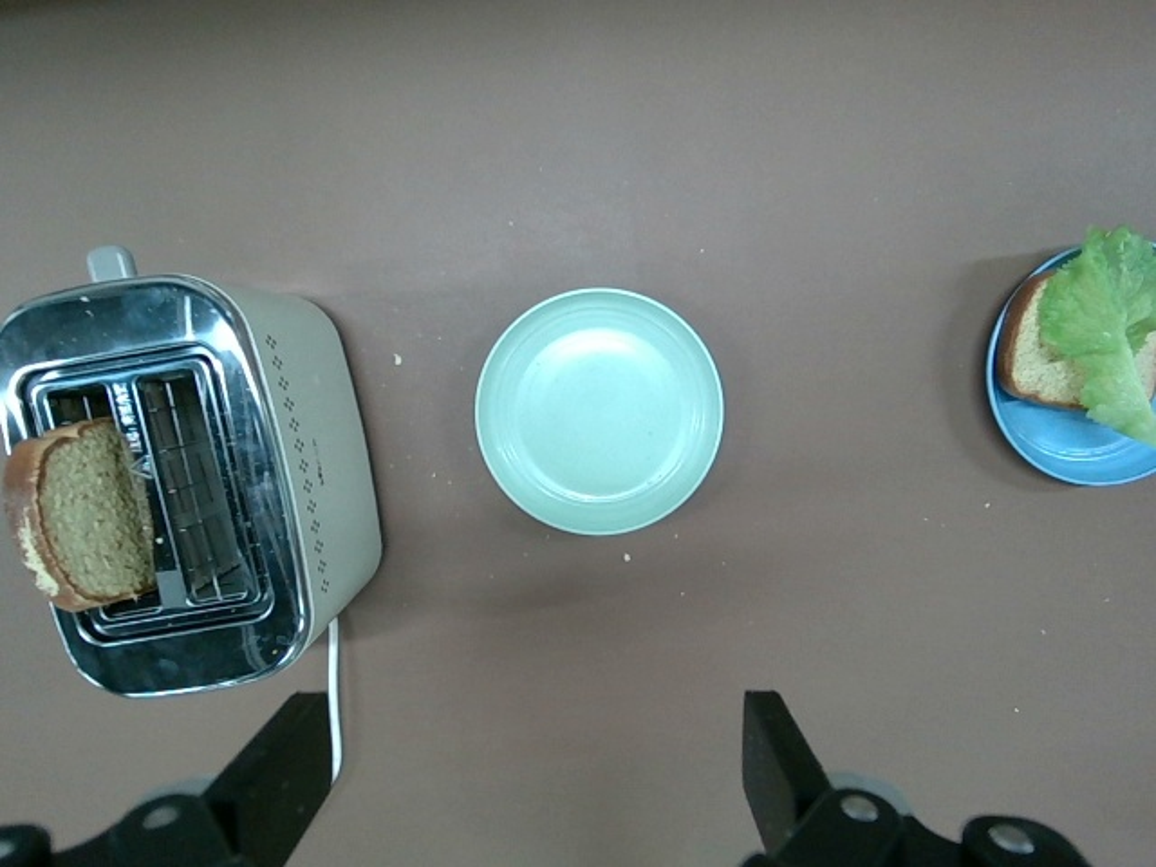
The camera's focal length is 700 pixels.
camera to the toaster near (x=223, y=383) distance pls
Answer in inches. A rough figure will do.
16 in
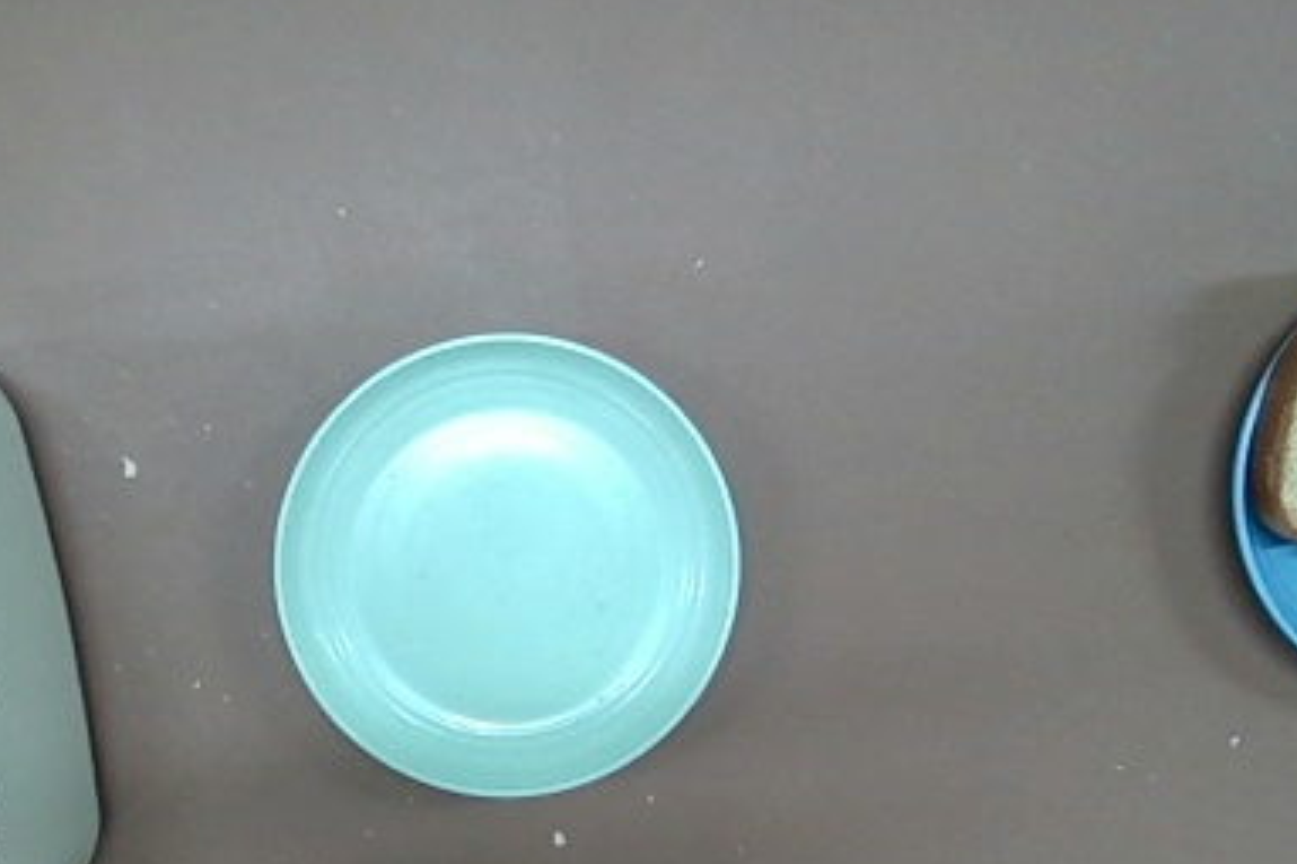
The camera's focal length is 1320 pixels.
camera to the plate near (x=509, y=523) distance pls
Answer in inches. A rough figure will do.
23 in
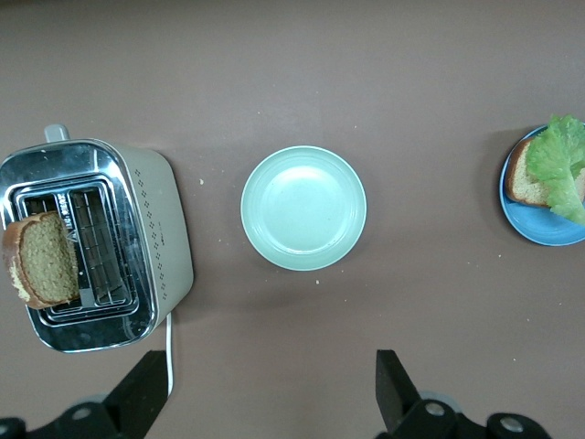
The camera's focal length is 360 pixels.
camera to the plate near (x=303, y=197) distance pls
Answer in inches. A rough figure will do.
23 in
